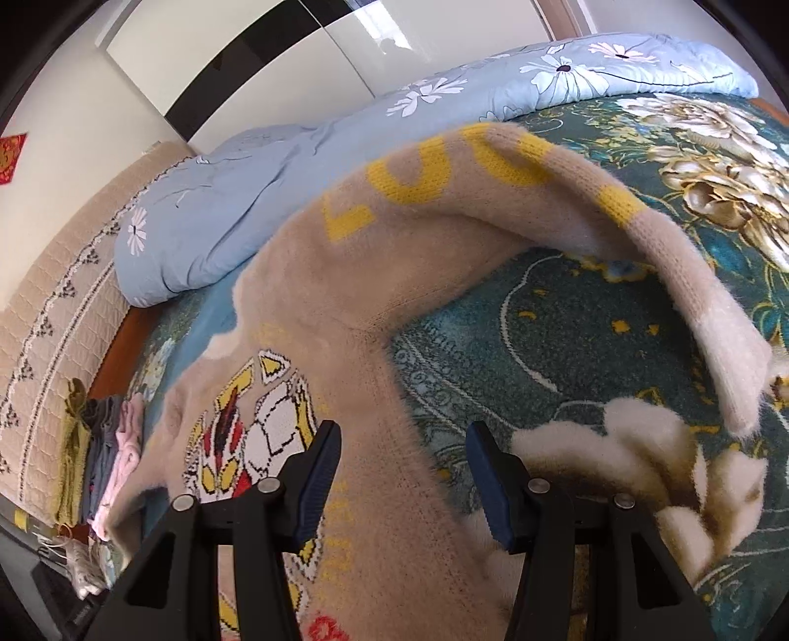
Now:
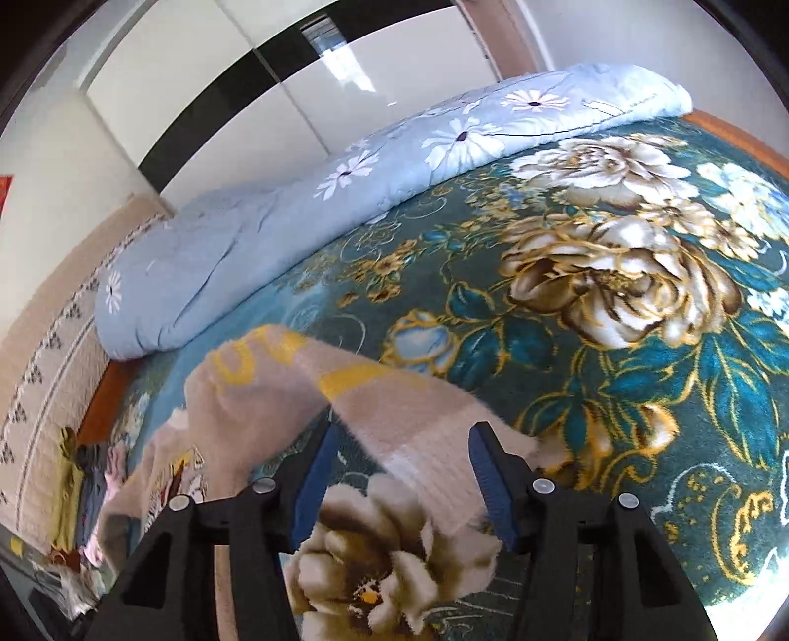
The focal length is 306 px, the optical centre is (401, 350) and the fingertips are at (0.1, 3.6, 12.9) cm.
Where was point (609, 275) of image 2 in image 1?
[759, 209]
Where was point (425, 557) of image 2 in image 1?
[700, 508]
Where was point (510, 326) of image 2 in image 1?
[702, 233]
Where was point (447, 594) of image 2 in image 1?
[721, 550]
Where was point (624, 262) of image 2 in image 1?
[764, 202]
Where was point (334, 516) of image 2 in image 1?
[555, 475]
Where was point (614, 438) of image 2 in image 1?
out of view
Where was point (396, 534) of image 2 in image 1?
[661, 485]
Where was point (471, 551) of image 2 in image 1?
[742, 486]
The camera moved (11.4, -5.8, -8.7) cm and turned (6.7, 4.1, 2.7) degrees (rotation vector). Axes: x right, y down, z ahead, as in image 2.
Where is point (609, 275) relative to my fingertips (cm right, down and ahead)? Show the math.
Match in image 1: (759, 209)
Lens distortion: too large to triangulate
Depth: about 21.0 cm
Right of the camera: about 17.7 cm
Down from the camera: about -6.4 cm
Offset = (right, down, depth) - fingertips = (17.7, -6.4, 21.0) - (0.1, 3.6, 12.9) = (17.6, -10.0, 8.1) cm
Between the fingers? no
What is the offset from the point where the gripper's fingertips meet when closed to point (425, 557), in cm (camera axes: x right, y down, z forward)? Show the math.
Match in image 1: (700, 508)
Lens distortion: too large to triangulate
Depth: about 15.7 cm
Right of the camera: about 1.5 cm
Down from the camera: about 12.9 cm
Offset = (right, down, depth) - fingertips = (1.5, 12.9, 15.7) - (0.1, 3.6, 12.9) = (1.4, 9.3, 2.8) cm
Between the fingers? no
